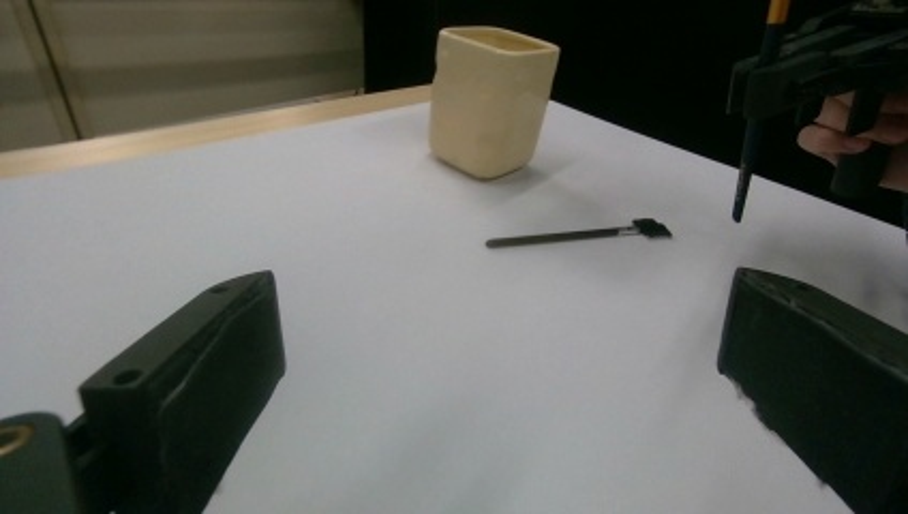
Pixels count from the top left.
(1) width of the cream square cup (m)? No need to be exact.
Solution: Around 0.10 metres, I'd say.
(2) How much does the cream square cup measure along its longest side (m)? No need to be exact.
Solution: It's about 0.14 metres long.
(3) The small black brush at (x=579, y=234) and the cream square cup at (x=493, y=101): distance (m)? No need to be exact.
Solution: About 0.12 metres.
